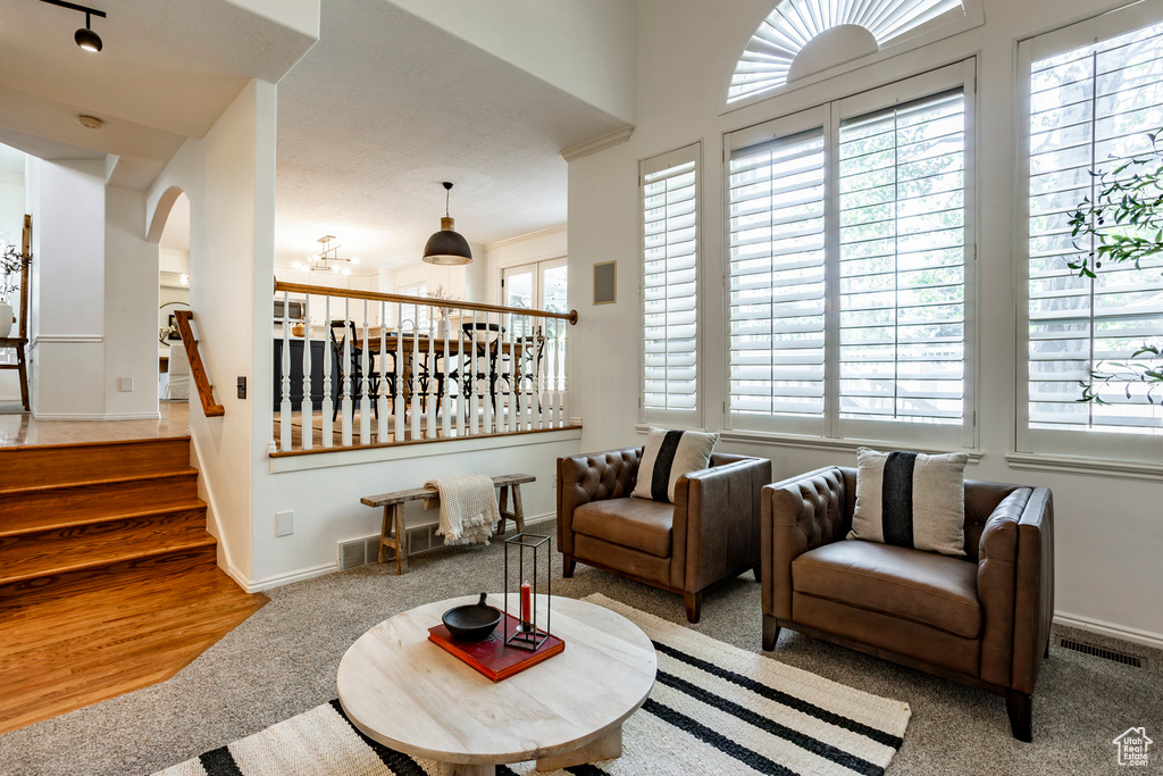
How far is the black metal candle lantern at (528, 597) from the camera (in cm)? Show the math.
Endpoints: (528, 533), (526, 649)
Real span ≈ 34.6 cm
Apparent span = √((528 - 526)² + (649 - 533)²) = 116 px
Focal length ≈ 550 px
Depth = focal length · real span / apparent span = 550 · 34.6 / 116 = 164.1 cm
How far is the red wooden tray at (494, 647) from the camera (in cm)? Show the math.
Endpoints: (429, 628), (564, 648)
Real span ≈ 38.0 cm
Apparent span = √((564 - 429)² + (648 - 628)²) = 136 px
Depth = focal length · real span / apparent span = 550 · 38.0 / 136 = 153.7 cm
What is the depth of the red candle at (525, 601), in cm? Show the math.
Endpoints: (525, 583), (525, 624)
Real span ≈ 12.7 cm
Apparent span = 624 - 583 = 41 px
Depth = focal length · real span / apparent span = 550 · 12.7 / 41 = 170.4 cm
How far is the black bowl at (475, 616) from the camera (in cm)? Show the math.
Endpoints: (450, 634), (499, 609)
Real span ≈ 16.3 cm
Apparent span = √((499 - 450)² + (634 - 609)²) = 55 px
Depth = focal length · real span / apparent span = 550 · 16.3 / 55 = 163.0 cm
